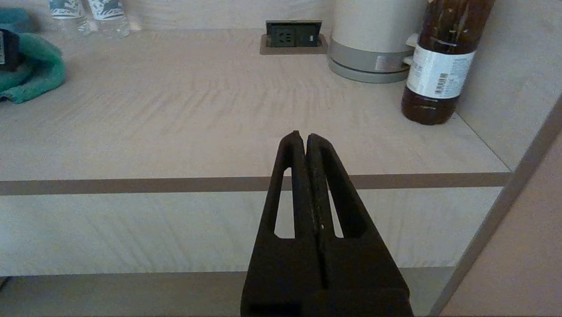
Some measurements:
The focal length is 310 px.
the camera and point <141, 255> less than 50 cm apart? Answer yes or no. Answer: yes
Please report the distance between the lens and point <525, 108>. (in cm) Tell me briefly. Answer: The distance from the camera to point <525, 108> is 29.0 cm.
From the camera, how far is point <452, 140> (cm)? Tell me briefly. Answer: The range from the camera to point <452, 140> is 34.7 cm.
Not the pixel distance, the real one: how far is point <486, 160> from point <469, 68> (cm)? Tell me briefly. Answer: Taking depth into account, point <486, 160> and point <469, 68> are 11.4 cm apart.
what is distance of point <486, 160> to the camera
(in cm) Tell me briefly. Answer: Point <486, 160> lies at roughly 32.0 cm from the camera.
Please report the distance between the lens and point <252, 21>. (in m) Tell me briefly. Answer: Point <252, 21> sits 0.700 m from the camera.
